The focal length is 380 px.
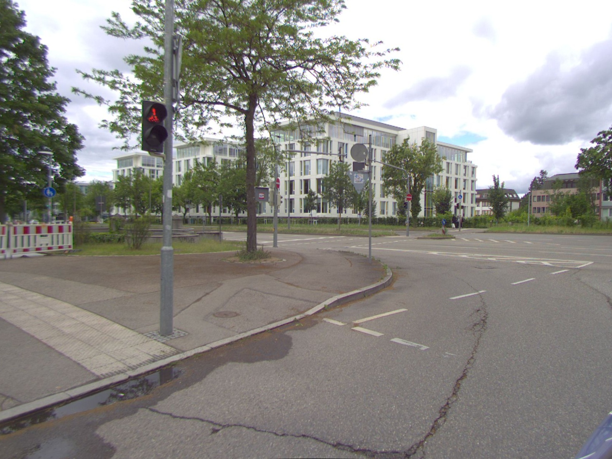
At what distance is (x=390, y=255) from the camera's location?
1722cm

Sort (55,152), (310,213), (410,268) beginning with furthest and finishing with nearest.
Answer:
1. (310,213)
2. (55,152)
3. (410,268)

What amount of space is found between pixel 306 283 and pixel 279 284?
62 cm

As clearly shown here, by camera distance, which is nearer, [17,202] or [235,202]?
[17,202]

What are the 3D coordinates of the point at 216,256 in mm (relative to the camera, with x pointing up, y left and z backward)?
(-890, 3020, -12956)

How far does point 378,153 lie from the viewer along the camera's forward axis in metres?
78.8

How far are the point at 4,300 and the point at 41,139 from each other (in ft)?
59.7

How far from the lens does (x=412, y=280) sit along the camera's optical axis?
31.9ft

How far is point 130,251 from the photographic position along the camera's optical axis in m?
14.2

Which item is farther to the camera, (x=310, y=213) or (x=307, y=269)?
(x=310, y=213)

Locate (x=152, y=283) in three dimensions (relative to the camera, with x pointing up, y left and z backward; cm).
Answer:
(-104, 308, -772)

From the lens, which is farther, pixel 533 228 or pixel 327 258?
pixel 533 228

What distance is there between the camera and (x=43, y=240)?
1833 centimetres

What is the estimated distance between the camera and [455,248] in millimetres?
20002

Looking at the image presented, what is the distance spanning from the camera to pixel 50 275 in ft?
28.4

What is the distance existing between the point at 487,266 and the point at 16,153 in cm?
2486

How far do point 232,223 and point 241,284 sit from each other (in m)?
68.8

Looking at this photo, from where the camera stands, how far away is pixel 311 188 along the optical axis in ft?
235

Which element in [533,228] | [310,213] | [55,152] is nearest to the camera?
[55,152]

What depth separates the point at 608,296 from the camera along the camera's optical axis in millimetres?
7594

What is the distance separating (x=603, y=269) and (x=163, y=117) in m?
13.5

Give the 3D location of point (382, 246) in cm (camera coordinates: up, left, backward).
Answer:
(-96, -449, -2215)

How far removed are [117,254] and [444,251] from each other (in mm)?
14169
